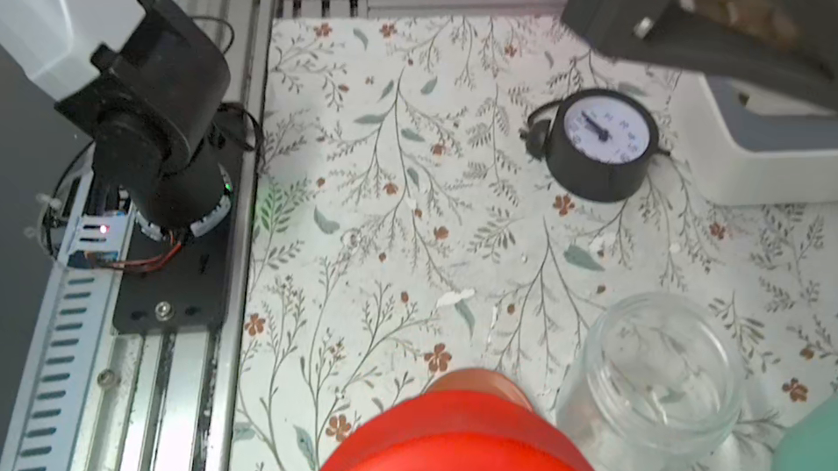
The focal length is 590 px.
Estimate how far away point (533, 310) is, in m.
0.434
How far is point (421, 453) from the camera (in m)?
0.078
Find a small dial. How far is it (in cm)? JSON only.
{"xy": [605, 130], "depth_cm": 48.6}
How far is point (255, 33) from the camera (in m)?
0.573
